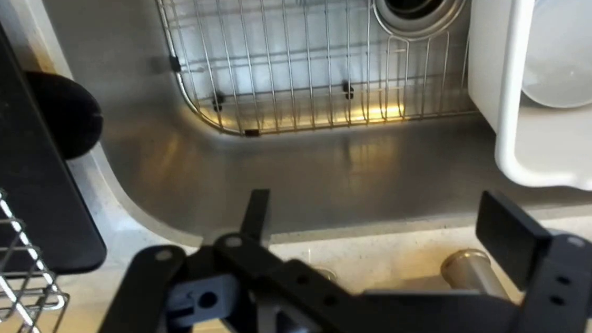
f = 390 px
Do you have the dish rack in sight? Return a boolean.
true
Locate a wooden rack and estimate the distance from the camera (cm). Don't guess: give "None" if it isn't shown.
None
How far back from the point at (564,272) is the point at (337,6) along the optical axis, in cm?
40
